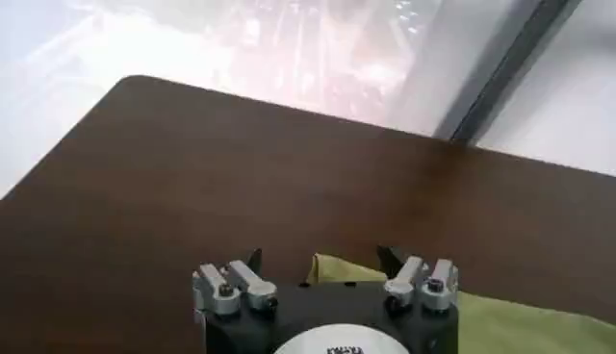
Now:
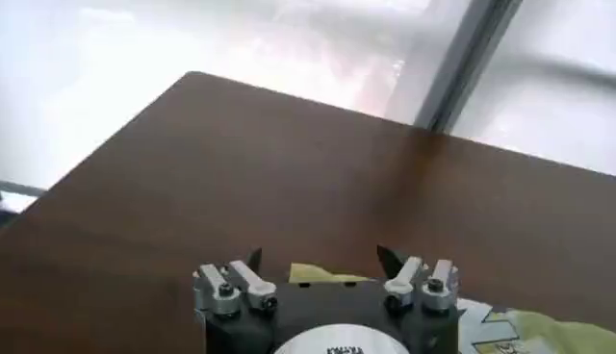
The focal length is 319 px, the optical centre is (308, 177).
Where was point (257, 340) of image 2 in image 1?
on the gripper
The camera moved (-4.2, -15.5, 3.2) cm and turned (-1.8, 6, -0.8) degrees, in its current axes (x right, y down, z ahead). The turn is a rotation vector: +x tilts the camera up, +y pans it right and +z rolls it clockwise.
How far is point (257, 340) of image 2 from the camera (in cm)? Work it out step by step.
Same point in image 1: it moves with the camera, so can't triangulate
Depth: about 10.7 cm
